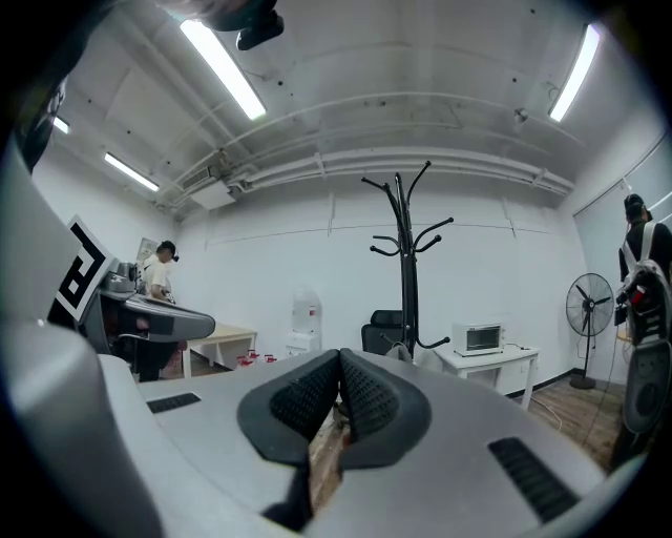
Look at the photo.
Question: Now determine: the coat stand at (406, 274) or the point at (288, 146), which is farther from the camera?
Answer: The point at (288, 146)

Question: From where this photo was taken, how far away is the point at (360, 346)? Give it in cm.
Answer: 173 cm

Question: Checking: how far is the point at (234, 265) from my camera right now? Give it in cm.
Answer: 247 cm

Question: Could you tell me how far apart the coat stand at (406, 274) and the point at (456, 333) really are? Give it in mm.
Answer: 1219 mm

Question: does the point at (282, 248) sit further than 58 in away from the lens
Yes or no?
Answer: Yes

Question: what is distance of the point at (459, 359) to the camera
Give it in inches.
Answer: 41 in

